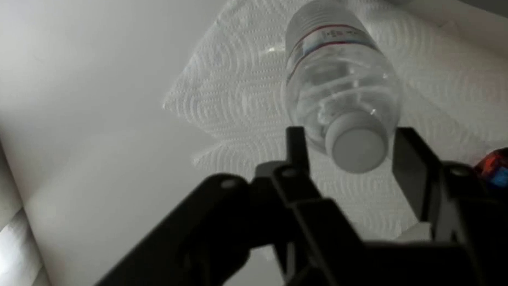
Q1. If someone looks at a mirrored copy of this photo, which side, right or left, should they search for the white cap located at x=356, y=134?
A1. left

Q2. With pixel columns counted from the left edge, is the white cap located at x=356, y=134's column minus the centre column positive or negative?
A2. positive

